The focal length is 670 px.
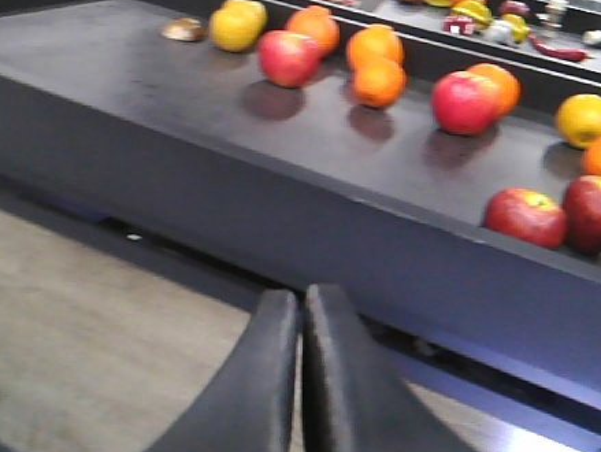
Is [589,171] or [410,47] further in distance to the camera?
[410,47]

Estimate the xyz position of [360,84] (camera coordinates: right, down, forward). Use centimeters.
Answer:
(9.3, -21.9, 103.3)

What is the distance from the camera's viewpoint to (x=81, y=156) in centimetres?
71.3

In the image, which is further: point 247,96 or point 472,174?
point 247,96

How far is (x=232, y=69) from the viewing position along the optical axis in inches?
43.39

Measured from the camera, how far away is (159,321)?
85.9 cm

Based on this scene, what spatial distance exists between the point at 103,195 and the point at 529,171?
563 millimetres

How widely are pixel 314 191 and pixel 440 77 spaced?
711 millimetres

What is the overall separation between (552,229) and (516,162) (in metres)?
0.344

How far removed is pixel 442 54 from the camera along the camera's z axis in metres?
1.218

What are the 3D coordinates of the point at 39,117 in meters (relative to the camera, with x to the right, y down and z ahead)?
(-0.277, -0.116, 0.715)

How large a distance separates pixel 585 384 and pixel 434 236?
177mm

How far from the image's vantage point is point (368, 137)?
0.941 metres

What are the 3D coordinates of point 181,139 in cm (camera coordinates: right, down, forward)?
(-11.5, -8.4, 65.1)

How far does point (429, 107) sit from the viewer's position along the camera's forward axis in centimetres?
110.7

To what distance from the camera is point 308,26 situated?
1.198 m

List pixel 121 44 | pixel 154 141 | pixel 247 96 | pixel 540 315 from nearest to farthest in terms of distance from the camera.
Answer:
pixel 540 315
pixel 154 141
pixel 247 96
pixel 121 44

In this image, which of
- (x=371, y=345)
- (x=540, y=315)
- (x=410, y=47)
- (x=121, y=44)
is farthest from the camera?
(x=410, y=47)

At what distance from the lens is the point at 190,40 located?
1.209 meters

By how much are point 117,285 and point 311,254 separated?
0.326 meters

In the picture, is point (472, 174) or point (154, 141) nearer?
point (154, 141)

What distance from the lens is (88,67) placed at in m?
0.982

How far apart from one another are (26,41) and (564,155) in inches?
33.05
